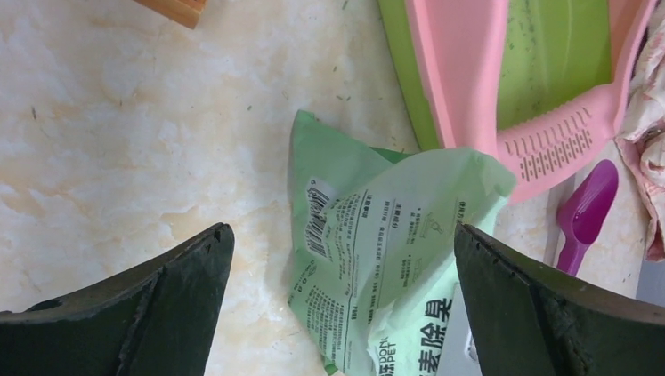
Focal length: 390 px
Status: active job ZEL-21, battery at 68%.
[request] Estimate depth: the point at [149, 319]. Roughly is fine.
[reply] I'd say 87 millimeters.
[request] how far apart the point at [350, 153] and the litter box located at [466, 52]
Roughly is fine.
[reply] 125 millimeters
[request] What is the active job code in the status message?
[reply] The active job code is ZEL-21.
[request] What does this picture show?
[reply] Two black gripper fingers are above a pale marbled surface with a green printed plastic bag, a pink and green plastic item, and a purple scoop.
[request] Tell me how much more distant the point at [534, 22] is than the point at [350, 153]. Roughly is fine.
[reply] I'd say 156 millimeters.
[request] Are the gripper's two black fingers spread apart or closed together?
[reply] Spread apart
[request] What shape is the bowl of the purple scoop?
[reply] Oval
